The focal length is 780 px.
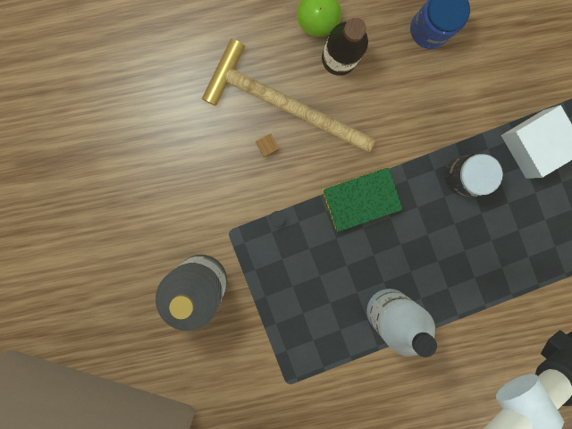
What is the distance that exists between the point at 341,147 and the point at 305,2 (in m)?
0.24

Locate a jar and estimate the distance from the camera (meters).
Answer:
(474, 175), 1.205 meters

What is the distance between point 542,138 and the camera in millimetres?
1237

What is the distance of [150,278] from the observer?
1308 millimetres

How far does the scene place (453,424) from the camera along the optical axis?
1328mm

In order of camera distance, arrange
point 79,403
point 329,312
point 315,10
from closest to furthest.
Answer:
point 79,403 < point 315,10 < point 329,312

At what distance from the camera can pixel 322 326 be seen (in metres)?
1.32

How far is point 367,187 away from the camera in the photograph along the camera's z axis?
1.28m

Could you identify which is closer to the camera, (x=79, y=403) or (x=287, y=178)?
(x=79, y=403)

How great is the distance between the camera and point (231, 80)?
1.28 m

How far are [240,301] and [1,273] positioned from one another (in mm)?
403

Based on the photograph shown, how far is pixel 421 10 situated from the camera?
1217 mm

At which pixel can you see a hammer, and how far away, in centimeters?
(276, 98), 128.0 centimeters

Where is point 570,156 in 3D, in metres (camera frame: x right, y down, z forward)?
(0.453, -0.092, 1.239)

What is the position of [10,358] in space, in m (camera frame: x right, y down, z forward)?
(-0.444, 0.232, 1.253)

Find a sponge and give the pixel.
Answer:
[362, 199]

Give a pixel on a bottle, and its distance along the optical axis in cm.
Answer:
(345, 46), 113.2 cm

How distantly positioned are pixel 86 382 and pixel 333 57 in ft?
2.13

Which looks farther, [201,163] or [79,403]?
[201,163]

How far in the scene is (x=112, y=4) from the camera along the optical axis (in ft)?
4.25

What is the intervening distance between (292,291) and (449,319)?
27.0cm
